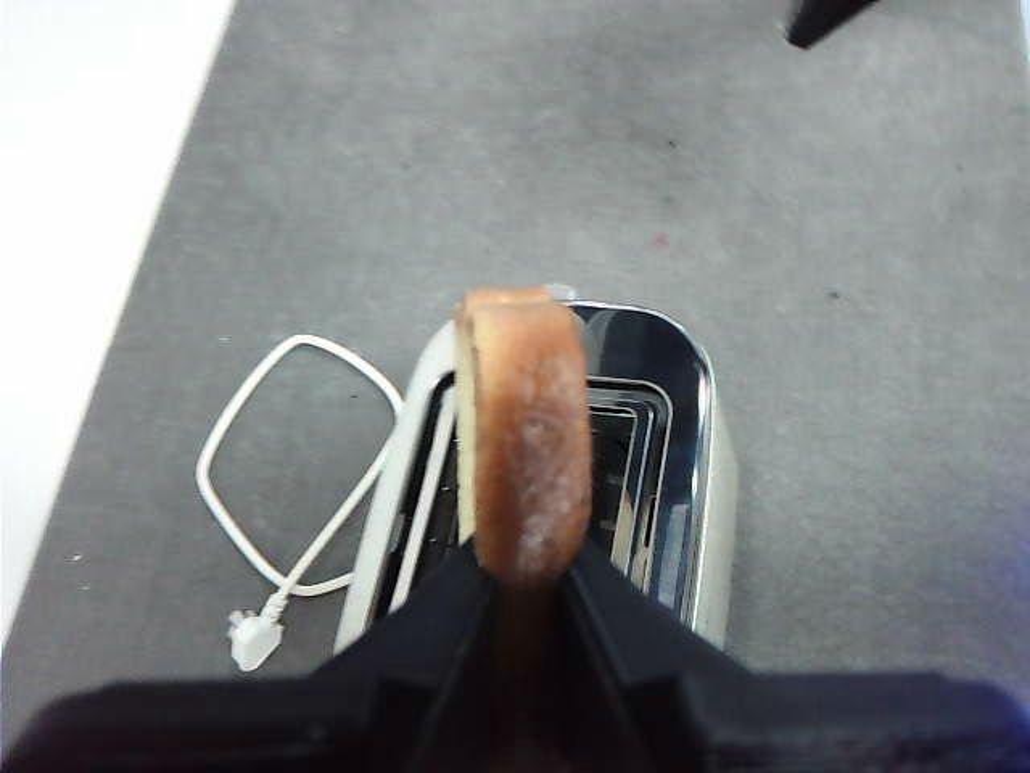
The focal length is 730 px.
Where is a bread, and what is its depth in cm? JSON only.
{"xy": [523, 419], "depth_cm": 9.9}
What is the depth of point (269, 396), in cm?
63.3
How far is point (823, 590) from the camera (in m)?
0.440
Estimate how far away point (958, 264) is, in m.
0.480
